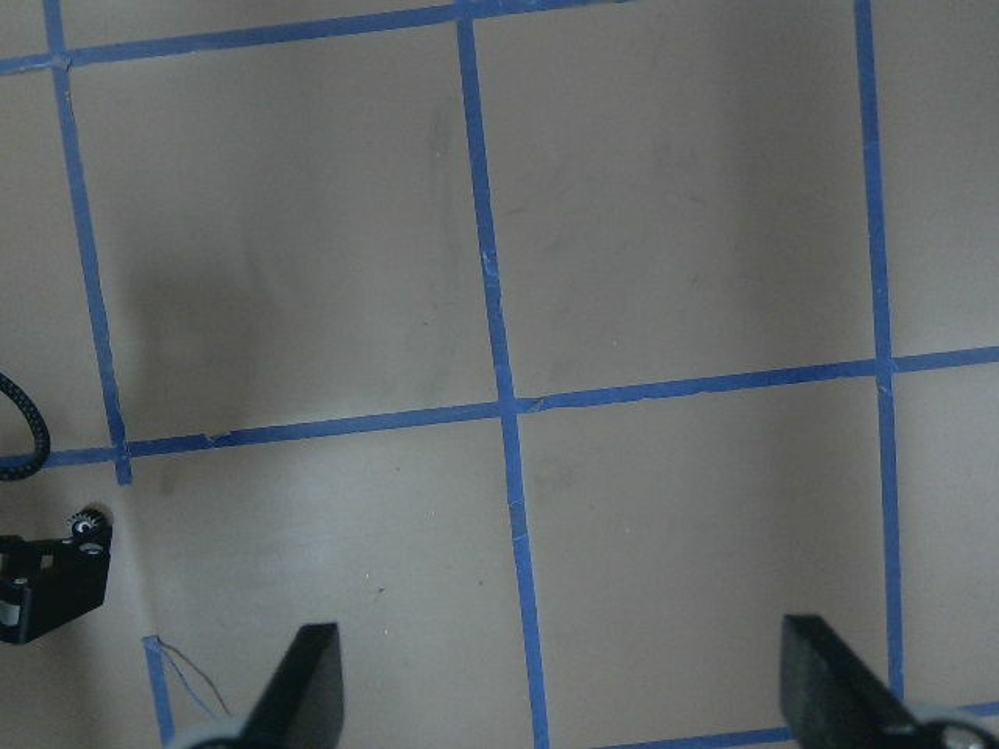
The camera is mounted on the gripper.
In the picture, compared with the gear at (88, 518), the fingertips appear lower.
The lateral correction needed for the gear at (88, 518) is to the left.
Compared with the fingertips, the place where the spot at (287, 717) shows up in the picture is lower.
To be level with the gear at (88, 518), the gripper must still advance 0.29 metres.
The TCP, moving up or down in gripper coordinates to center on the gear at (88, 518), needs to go 0.06 metres down.
